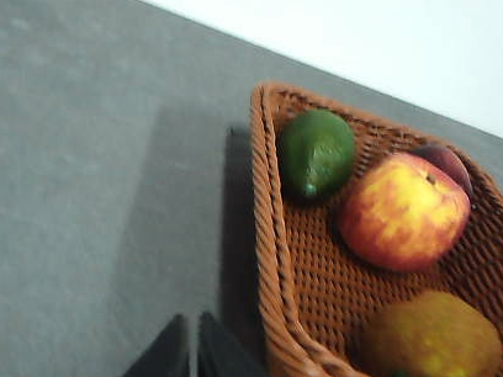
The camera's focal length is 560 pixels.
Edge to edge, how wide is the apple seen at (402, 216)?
Around 66 millimetres, I'd say.
